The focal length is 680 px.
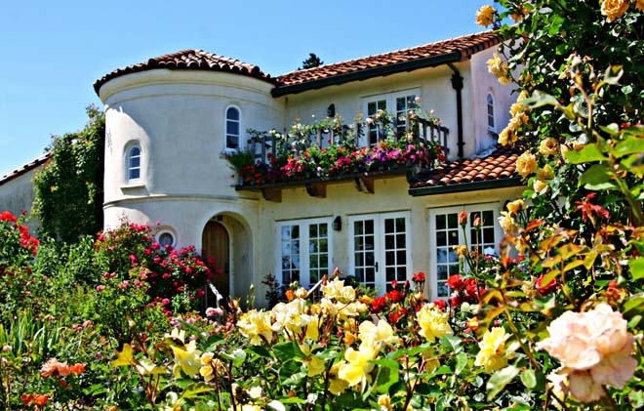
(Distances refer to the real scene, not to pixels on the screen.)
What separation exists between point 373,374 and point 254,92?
1456 centimetres

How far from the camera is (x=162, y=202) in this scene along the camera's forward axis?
596 inches

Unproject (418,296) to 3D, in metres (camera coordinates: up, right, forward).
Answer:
(-0.45, 0.48, 3.39)

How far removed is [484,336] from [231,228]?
48.8 feet

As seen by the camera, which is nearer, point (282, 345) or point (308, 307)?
point (282, 345)

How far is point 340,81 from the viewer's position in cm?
1522

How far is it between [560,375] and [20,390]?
14.3 feet

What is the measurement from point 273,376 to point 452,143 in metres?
12.1

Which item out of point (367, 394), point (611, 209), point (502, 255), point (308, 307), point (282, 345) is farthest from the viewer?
point (611, 209)

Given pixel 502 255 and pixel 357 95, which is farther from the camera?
pixel 357 95

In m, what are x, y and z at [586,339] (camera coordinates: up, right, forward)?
(-0.24, 0.48, 1.23)

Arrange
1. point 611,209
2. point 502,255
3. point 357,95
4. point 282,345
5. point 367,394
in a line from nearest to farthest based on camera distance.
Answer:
point 502,255 < point 367,394 < point 282,345 < point 611,209 < point 357,95

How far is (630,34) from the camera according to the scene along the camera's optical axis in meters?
3.73

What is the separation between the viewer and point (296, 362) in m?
2.29

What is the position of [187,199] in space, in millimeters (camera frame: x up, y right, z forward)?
(130, -2979, 15117)

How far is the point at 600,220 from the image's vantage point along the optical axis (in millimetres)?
3381

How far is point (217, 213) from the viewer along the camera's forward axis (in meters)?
15.3

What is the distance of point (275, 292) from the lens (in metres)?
15.4

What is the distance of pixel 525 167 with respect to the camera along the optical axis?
12.7 ft

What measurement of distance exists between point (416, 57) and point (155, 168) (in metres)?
6.25

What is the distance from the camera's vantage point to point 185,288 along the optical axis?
538 inches

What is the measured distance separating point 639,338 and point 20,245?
10.3 meters

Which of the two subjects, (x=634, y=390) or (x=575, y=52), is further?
(x=575, y=52)
